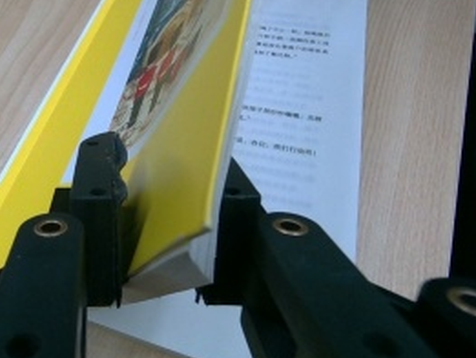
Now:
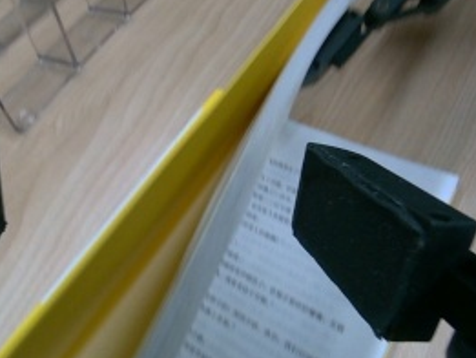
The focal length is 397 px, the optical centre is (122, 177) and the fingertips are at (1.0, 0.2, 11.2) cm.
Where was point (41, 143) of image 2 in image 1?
out of view
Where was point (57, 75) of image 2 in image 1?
out of view
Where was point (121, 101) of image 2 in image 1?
out of view
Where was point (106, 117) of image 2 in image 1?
[35, 1]
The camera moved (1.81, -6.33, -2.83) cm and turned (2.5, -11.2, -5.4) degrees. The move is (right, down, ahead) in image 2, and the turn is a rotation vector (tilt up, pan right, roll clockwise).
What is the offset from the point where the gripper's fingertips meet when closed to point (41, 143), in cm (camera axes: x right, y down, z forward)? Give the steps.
In image 1: out of view, so can't triangulate
Estimated depth ≈ 30.2 cm
Right of the camera = (x - centre x) * depth / focal length = (41 - 122) * 30.2 / 397 = -6.2 cm
Down from the camera = (y - centre y) * depth / focal length = (143 - 177) * 30.2 / 397 = -2.6 cm
Offset = (right, down, depth) - fingertips = (-6.2, -2.6, 30.2) - (1.0, 0.2, 11.2) = (-7.2, -2.8, 19.0) cm
Would the fingertips close on that exact spot? no
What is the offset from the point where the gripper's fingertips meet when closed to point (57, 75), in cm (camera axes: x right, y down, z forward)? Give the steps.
In image 1: out of view, so can't triangulate
Estimated depth ≈ 34.7 cm
Right of the camera = (x - centre x) * depth / focal length = (57 - 122) * 34.7 / 397 = -5.7 cm
Down from the camera = (y - centre y) * depth / focal length = (75 - 177) * 34.7 / 397 = -8.9 cm
Offset = (right, down, depth) - fingertips = (-5.7, -8.9, 34.7) - (1.0, 0.2, 11.2) = (-6.7, -9.1, 23.5) cm
Would the fingertips close on that exact spot? no
